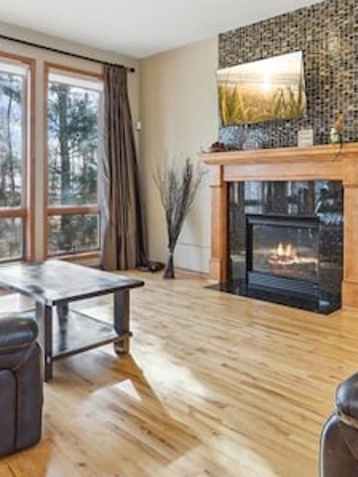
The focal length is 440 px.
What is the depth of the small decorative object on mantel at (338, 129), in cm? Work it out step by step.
Edges: (339, 110), (335, 144)
True size ≈ 30.6 cm
Apparent size = √((339 - 335)² + (144 - 110)²) = 34 px
Distance from the camera = focal length · true size / apparent size = 440 · 30.6 / 34 = 396.0 cm
